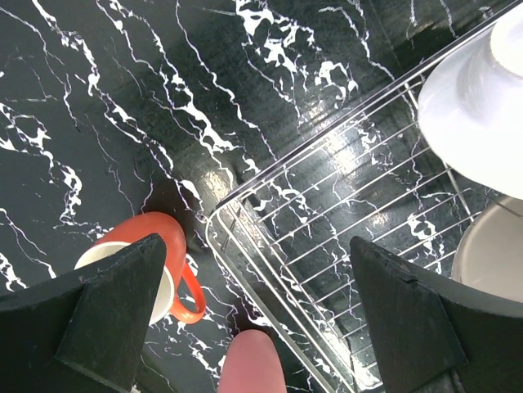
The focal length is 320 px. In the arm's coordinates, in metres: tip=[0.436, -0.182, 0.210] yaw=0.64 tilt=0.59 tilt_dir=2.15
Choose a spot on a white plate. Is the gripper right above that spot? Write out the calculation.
White plate: at (474, 106)
Where the gripper would land: (253, 167)
Offset right in the picture ≈ 0.149 m
Offset up in the picture ≈ 0.063 m
Picture right, in the arm's axes = (cos(yaw), sin(yaw)) = (cos(0.64), sin(0.64)) = (0.802, 0.597)
Picture up, in the arm's axes = (-sin(yaw), cos(yaw)) = (-0.597, 0.802)
Move = offset right * picture right + offset up * picture up = 0.149 * (0.802, 0.597) + 0.063 * (-0.597, 0.802) = (0.082, 0.139) m
Goal = tip + move = (0.436, -0.182) + (0.082, 0.139) = (0.518, -0.043) m
Distance to move = sqrt(0.082^2 + 0.139^2) = 0.161 m
Lined up (within 0.02 m)? 0.161 >= 0.02, so no
